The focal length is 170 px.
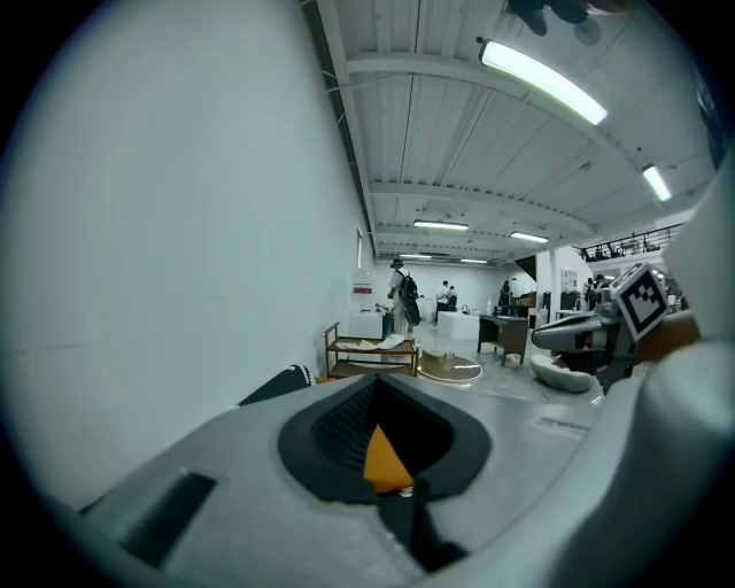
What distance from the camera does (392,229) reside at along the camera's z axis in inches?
164.29

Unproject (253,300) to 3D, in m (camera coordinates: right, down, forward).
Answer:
(-0.451, 0.041, 0.583)

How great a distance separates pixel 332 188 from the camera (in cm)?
142.6

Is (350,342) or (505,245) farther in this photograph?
(505,245)

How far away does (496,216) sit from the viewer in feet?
10.30

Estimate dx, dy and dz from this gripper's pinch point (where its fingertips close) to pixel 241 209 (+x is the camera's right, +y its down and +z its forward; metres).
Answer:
(-0.456, -0.329, 0.373)

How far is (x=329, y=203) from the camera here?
1373 millimetres

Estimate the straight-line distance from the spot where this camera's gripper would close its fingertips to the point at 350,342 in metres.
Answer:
1.32

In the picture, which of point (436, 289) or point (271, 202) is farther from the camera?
point (436, 289)

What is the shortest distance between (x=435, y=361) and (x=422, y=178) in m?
2.56

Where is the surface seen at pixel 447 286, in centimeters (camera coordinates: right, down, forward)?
(207.1, -8.1, 452.2)

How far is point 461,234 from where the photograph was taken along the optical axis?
13.347 ft

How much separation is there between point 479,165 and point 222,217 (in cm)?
286.9

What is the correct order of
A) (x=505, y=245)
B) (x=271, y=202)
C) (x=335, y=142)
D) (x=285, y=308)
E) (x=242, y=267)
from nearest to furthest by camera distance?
(x=242, y=267) → (x=271, y=202) → (x=285, y=308) → (x=335, y=142) → (x=505, y=245)

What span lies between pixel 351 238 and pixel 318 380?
6.486 feet

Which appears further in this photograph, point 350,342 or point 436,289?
point 436,289

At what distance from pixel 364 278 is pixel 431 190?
1923 millimetres

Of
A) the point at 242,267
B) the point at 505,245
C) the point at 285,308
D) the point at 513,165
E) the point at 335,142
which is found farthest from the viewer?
the point at 505,245

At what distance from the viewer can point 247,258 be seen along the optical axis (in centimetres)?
54.2

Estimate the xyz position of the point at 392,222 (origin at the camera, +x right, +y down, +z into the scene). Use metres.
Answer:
(0.499, -1.645, 4.049)

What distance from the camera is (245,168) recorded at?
453 mm

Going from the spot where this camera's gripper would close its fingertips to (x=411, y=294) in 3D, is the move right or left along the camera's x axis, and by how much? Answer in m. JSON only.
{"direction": "right", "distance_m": 0.651}

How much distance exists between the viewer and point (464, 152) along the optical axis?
5.561ft

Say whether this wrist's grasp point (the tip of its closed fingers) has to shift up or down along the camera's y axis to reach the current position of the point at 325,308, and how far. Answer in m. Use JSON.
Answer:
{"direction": "down", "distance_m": 0.107}

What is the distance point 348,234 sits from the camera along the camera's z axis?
2194 millimetres

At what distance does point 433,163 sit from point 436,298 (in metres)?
3.39

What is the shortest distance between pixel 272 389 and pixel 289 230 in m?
0.76
